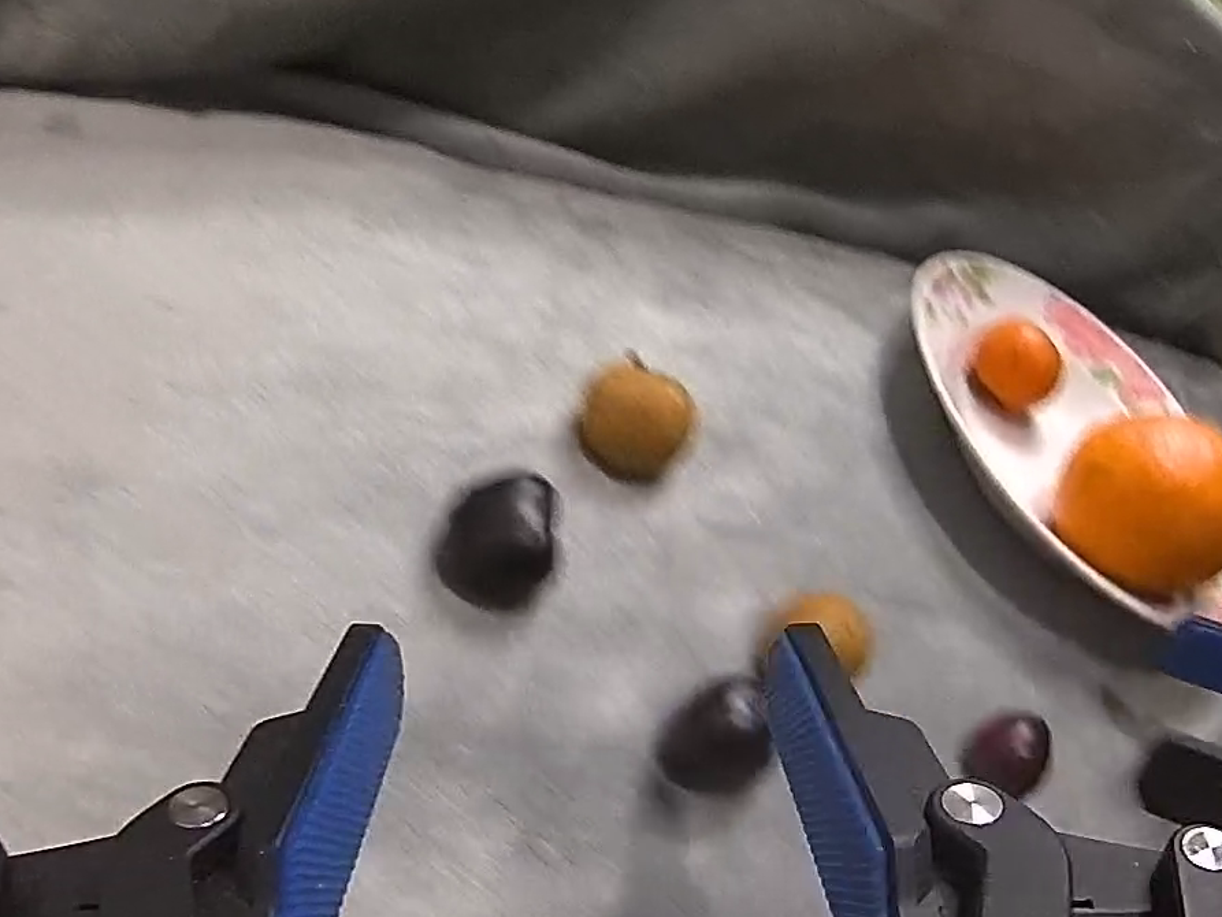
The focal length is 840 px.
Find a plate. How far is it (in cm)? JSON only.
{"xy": [962, 290], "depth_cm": 30.6}
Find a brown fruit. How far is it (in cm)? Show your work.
Location: (637, 420)
Opposite edges: (606, 471), (660, 374)
Span in the image = sqrt((660 - 606)^2 + (471 - 374)^2) = 111 px
Actual span ≈ 2.7 cm
Depth = focal length * actual span / span in the image = 840 * 2.7 / 111 = 20.4 cm
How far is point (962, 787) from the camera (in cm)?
7.7
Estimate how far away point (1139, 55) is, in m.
0.30
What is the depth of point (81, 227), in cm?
19.9
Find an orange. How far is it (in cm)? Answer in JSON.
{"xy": [1152, 494], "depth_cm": 21.0}
